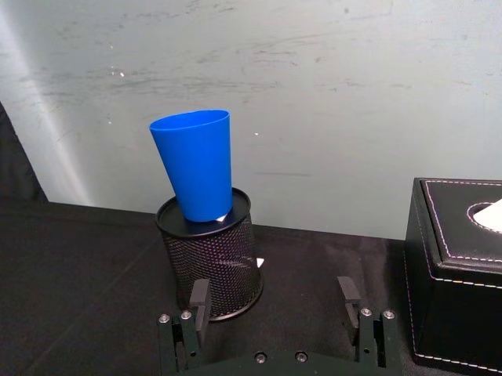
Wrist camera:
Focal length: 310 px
how wide the little located at (197,165) is?
1) 128mm
2) 51mm
3) 81mm

2) 51mm

Determine the length of the little located at (197,165).
1) 182mm
2) 27mm
3) 96mm
4) 51mm

3) 96mm

